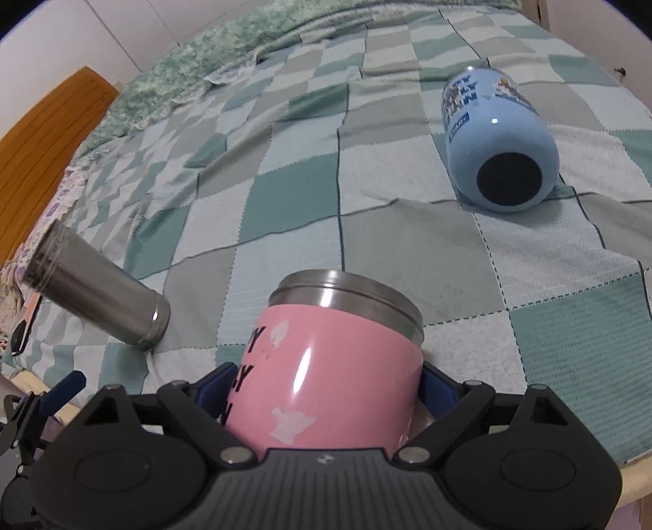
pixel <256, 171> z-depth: 33.7 centimeters.
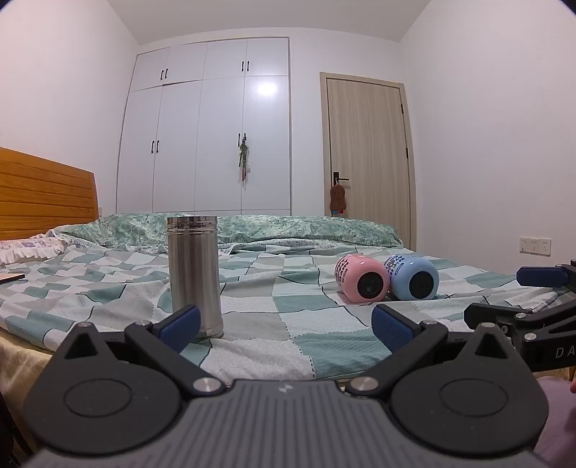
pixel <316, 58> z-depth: 233.3 centimeters.
